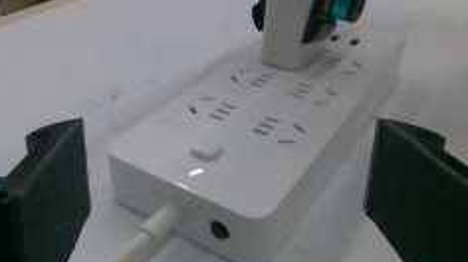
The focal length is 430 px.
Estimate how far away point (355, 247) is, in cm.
18.7
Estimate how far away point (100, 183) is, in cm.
23.1
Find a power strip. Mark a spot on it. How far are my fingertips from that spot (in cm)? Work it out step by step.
Where the fingertips would meet: at (227, 171), depth ≈ 11.4 cm
Power strip: at (234, 151), depth ≈ 19.8 cm
Forward = object depth − fingertip depth = 19.8 − 11.4 = 8.4 cm
Right of the fingertips ≈ 1.1 cm
Down from the fingertips ≈ -0.3 cm
Distance = √(forward² + right² + down²) = √(8.4² + 1.1² + (-0.3)²) = 8.5 cm
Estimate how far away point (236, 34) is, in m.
0.392
